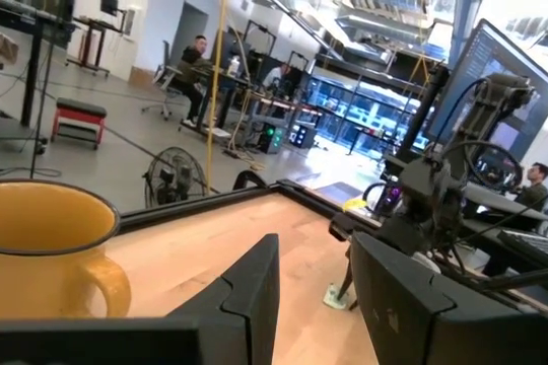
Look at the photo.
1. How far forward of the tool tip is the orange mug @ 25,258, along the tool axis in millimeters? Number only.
83
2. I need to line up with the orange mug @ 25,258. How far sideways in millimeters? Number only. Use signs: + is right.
-175
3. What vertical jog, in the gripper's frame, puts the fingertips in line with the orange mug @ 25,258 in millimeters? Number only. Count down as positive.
59
